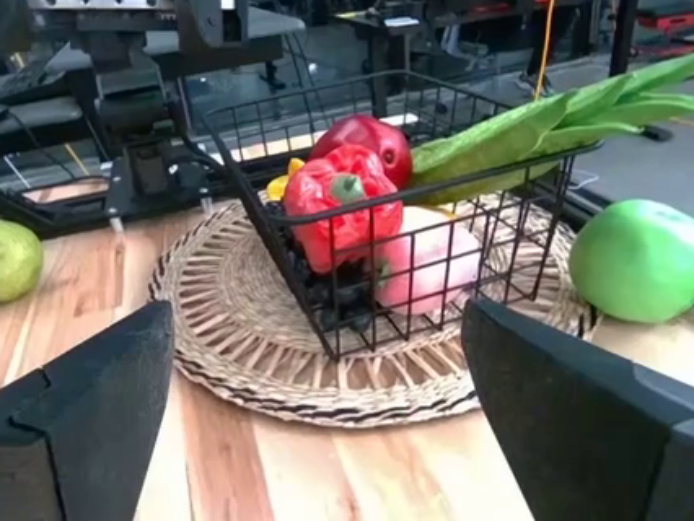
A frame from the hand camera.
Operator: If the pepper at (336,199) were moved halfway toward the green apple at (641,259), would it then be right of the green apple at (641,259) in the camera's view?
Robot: no
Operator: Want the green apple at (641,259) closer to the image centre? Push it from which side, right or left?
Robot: right
